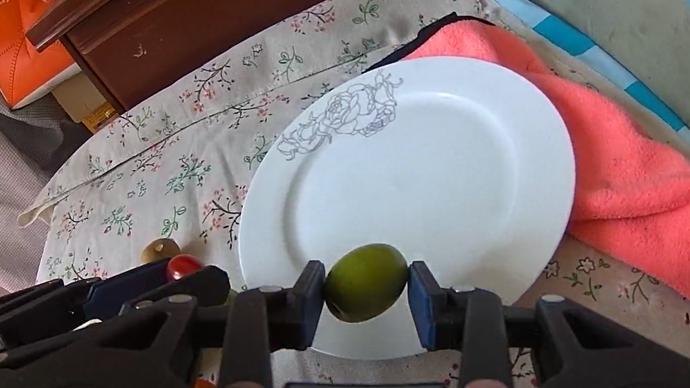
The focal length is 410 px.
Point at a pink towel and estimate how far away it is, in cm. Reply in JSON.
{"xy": [645, 207], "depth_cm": 16.2}
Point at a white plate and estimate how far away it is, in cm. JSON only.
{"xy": [445, 160], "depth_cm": 23.9}
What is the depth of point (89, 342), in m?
0.062
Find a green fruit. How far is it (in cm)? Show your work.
Position in the image: (368, 280)
Edge pixels: (329, 308), (402, 256)
Span in pixels = √((402 - 329)² + (308 - 256)²) = 90 px
True span ≈ 3.0 cm
Distance = focal length × true span / span in pixels = 410 × 3.0 / 90 = 13.7 cm
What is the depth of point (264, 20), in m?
0.378
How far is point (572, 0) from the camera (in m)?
0.304
